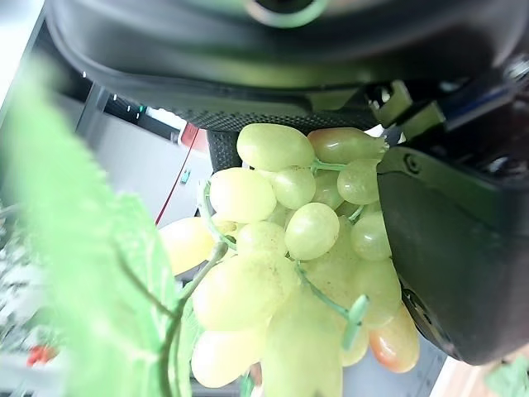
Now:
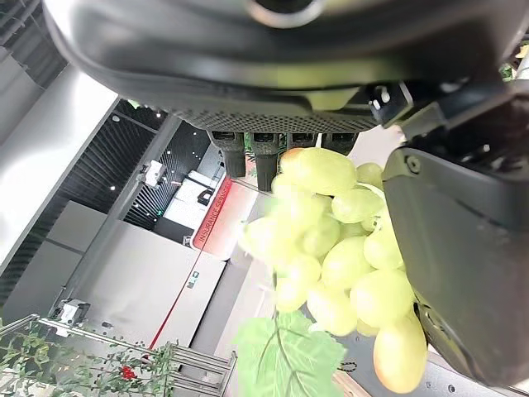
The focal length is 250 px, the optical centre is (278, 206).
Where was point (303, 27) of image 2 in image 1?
on the gripper
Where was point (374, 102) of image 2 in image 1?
on the gripper
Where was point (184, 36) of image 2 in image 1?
on the gripper
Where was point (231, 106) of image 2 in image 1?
on the gripper
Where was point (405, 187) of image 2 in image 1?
on the gripper
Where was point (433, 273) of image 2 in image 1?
moved
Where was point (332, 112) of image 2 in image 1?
on the gripper
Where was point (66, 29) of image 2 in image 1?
on the gripper
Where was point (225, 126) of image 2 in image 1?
on the gripper
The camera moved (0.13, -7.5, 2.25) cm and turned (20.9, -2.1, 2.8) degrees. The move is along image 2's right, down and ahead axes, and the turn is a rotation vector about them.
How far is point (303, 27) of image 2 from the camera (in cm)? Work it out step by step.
Same point in image 1: it moves with the camera, so can't triangulate
Depth by eye ≈ 4.8 cm
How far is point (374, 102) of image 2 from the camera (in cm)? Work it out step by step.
Same point in image 1: it moves with the camera, so can't triangulate
Depth by eye ≈ 5.9 cm
